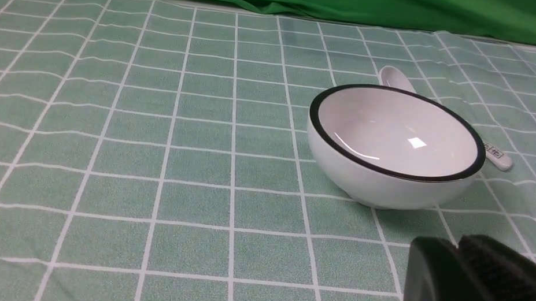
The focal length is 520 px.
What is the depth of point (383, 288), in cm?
29.6
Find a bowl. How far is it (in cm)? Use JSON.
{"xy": [397, 149], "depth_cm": 37.4}
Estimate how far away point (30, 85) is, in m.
0.417
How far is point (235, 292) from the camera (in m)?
0.279
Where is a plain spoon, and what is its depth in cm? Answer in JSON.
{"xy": [397, 77], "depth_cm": 47.7}
